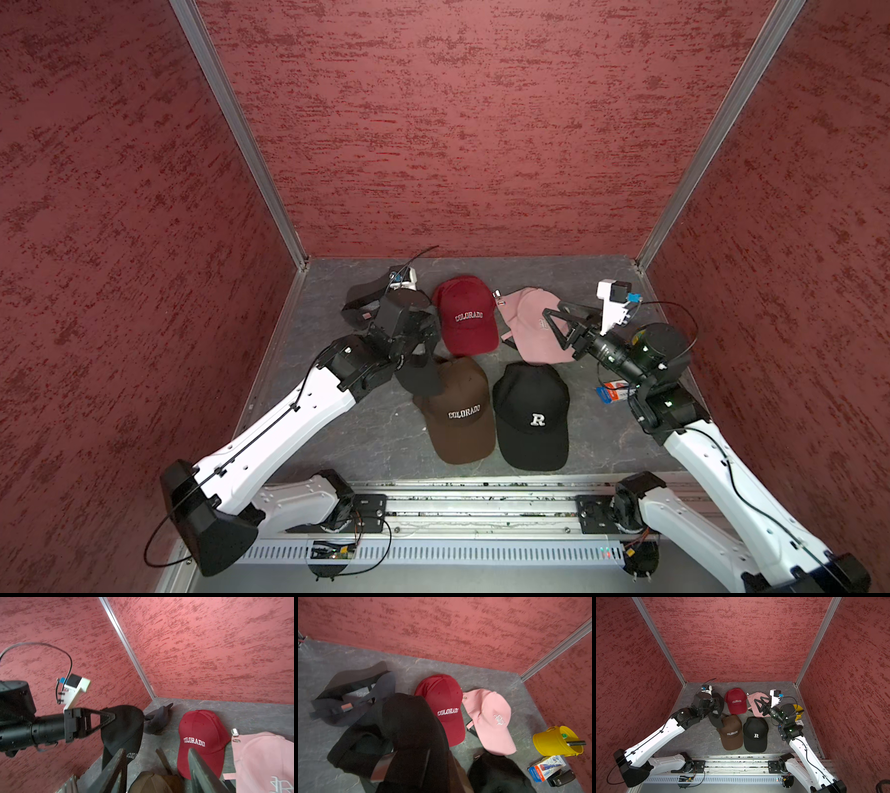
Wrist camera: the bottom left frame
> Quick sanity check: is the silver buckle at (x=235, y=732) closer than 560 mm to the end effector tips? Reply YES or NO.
YES
